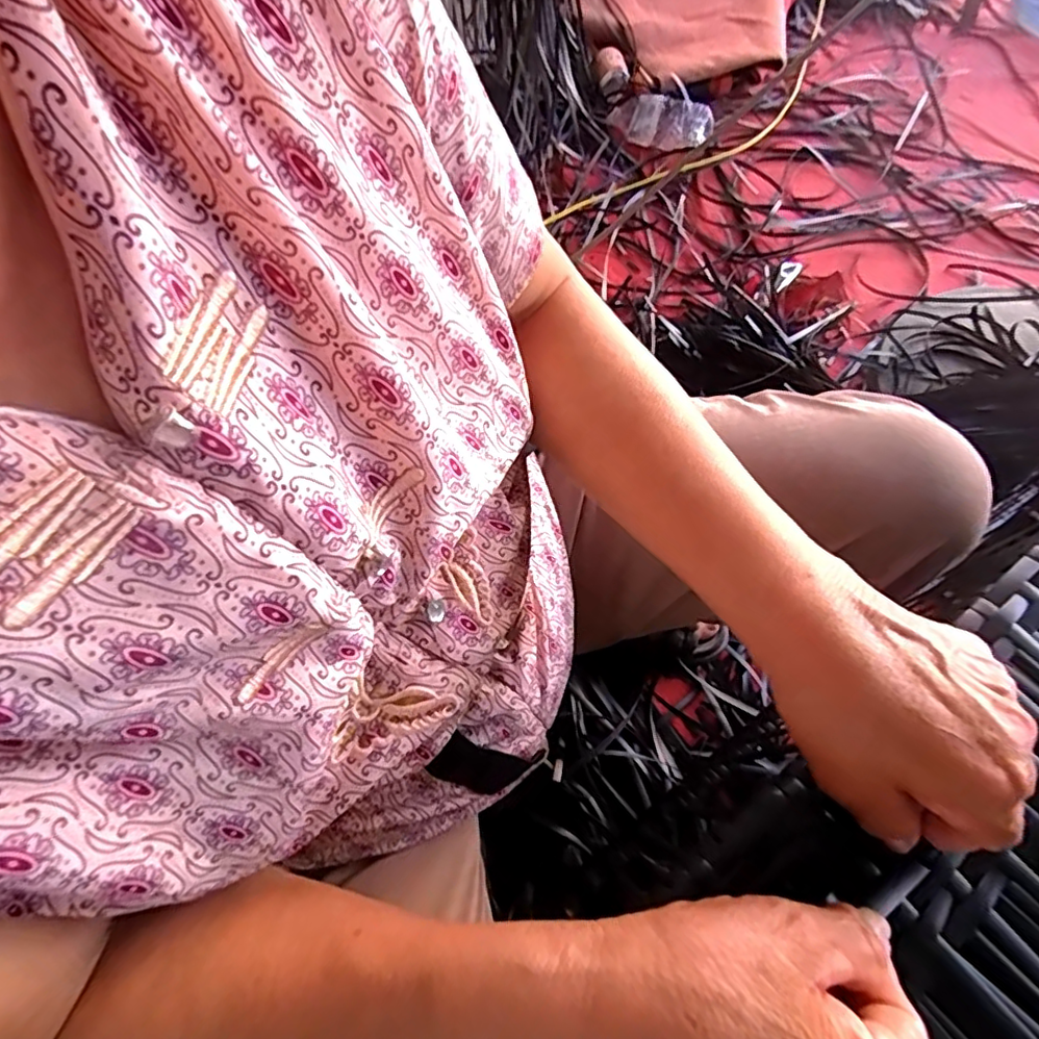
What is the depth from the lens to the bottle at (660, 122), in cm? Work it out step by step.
Opposite edges: (607, 116), (713, 128)
Real span parallel to the image plane: about 21.7 cm
Span in the image = sqrt((713 - 607)^2 + (128 - 116)^2) = 107 px
Focal length: about 590 px
Distance from the camera = focal length * real span / span in the image = 590 * 21.7 / 107 = 119.7 cm
